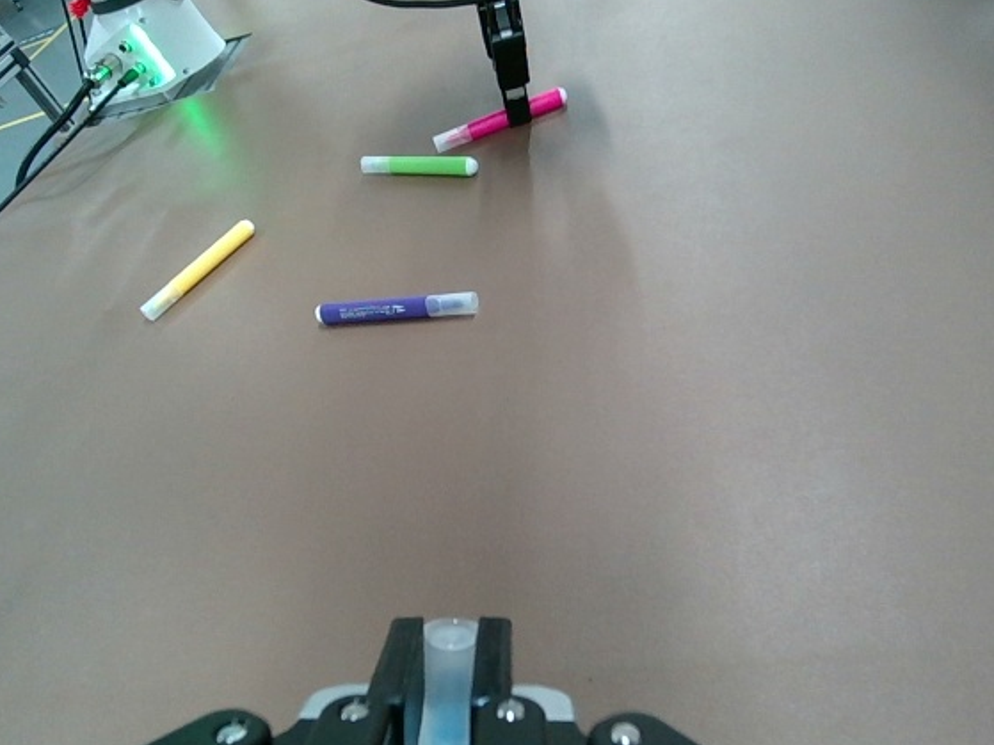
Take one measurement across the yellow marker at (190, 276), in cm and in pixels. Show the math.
Actual size ≈ 13.2 cm
Edge pixels: (145, 316), (252, 222)
Size in the image = √((252 − 145)² + (316 − 222)²) = 142 px
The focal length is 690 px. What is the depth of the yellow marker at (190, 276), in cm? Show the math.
Distance = focal length × actual size ÷ size in the image = 690 × 13.2 ÷ 142 = 64.1 cm
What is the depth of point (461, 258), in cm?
53.2
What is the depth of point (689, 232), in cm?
47.4
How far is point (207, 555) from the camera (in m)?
0.41
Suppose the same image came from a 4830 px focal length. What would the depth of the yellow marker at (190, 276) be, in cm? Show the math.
Distance = focal length × actual size ÷ size in the image = 4830 × 13.2 ÷ 142 = 449.0 cm
